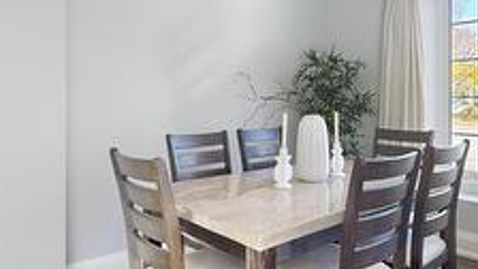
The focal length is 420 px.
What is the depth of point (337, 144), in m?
2.47
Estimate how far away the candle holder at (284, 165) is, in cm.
213.3
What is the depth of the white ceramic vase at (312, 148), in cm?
226.6
